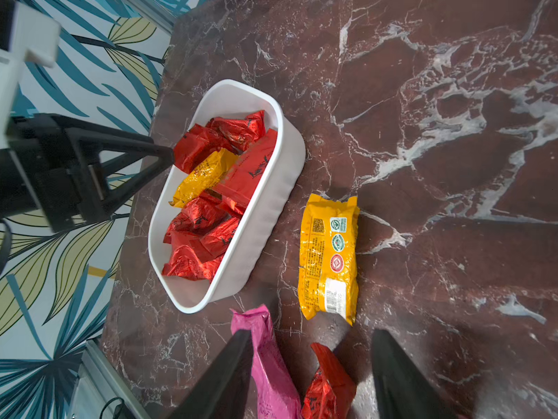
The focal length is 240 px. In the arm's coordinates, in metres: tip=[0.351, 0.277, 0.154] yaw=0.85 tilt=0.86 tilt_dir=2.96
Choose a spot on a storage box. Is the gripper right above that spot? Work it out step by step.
Storage box: at (270, 215)
Spot straight below the gripper: (391, 302)
Error right in the image ≈ -0.119 m
Error up in the image ≈ 0.081 m
Image right, in the arm's axes = (cos(yaw), sin(yaw)) = (cos(0.85), sin(0.85)) = (0.660, 0.751)
Image up, in the arm's axes = (-sin(yaw), cos(yaw)) = (-0.751, 0.660)
Move = error right * image right + error up * image up = -0.119 * (0.660, 0.751) + 0.081 * (-0.751, 0.660) = (-0.139, -0.036) m
New position = tip + move = (0.351, 0.277) + (-0.139, -0.036) = (0.212, 0.241) m
Distance to move = sqrt((-0.139)^2 + (-0.036)^2) = 0.144 m
Lined up (within 0.02 m)? 0.144 >= 0.02, so no
